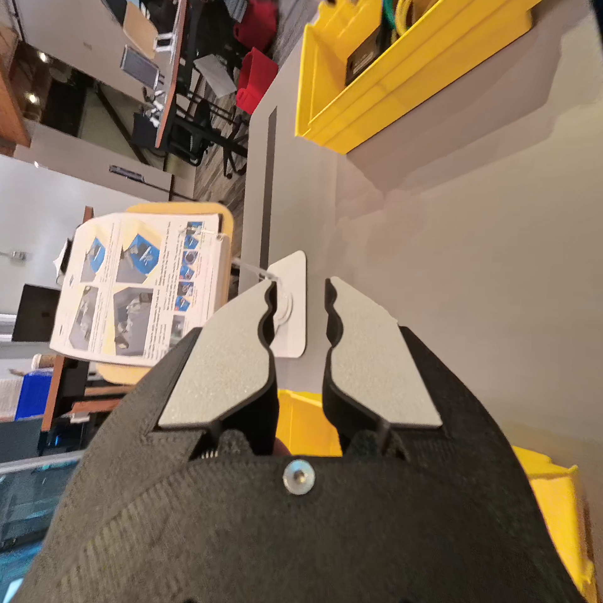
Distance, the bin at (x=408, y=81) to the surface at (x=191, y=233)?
39.8 cm

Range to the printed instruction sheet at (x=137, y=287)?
46.6 cm

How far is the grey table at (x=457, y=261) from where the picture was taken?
29.3 cm

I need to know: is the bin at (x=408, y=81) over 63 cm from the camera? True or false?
false

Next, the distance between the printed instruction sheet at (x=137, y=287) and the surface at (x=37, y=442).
460.4 cm

